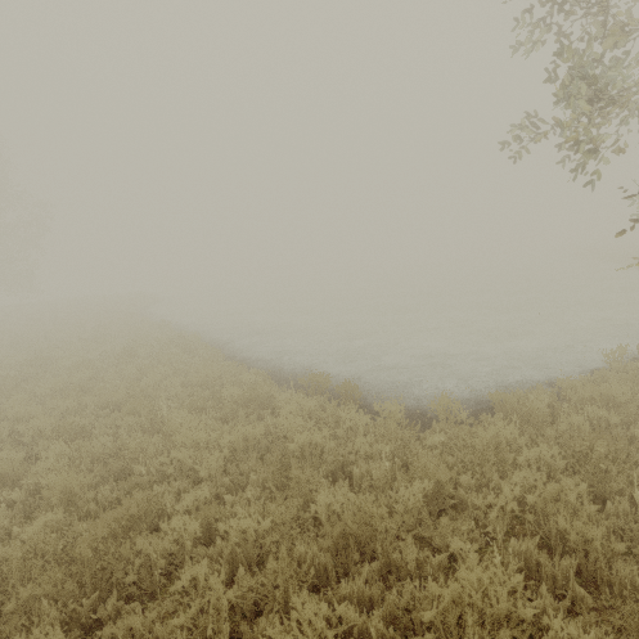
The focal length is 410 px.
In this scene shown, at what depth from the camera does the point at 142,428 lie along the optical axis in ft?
24.7

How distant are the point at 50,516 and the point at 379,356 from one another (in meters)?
9.03

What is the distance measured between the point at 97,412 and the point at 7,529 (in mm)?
3758

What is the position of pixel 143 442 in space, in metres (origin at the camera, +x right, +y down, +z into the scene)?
(-2.68, 1.91, 6.39)

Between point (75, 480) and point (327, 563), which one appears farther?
point (75, 480)

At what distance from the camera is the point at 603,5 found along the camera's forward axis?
6413 millimetres

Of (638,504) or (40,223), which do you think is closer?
(638,504)

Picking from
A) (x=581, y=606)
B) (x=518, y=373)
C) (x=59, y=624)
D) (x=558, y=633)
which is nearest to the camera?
(x=558, y=633)

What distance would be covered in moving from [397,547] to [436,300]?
2246cm

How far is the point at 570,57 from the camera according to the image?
6.22 m

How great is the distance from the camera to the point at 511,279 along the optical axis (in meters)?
32.4

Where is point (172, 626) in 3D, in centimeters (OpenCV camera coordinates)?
(-118, 250, 324)

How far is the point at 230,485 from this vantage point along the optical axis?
5495mm

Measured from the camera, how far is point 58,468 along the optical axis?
589 cm

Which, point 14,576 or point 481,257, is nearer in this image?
point 14,576

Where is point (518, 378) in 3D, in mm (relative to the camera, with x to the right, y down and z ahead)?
(4586, 1370, 9046)

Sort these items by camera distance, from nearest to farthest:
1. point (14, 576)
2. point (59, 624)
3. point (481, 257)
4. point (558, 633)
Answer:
point (558, 633)
point (59, 624)
point (14, 576)
point (481, 257)

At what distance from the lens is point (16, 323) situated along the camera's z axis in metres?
26.1

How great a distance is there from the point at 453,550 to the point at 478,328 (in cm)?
1297

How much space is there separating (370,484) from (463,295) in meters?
23.7
